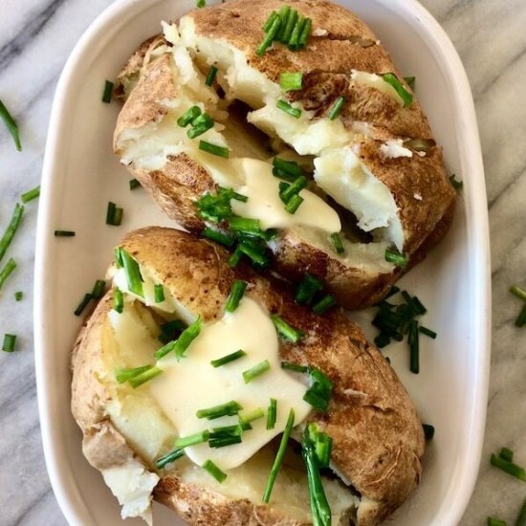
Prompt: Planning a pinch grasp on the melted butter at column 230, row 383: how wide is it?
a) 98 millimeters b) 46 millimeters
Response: b) 46 millimeters

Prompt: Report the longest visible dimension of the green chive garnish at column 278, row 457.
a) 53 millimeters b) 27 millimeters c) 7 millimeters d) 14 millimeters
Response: b) 27 millimeters

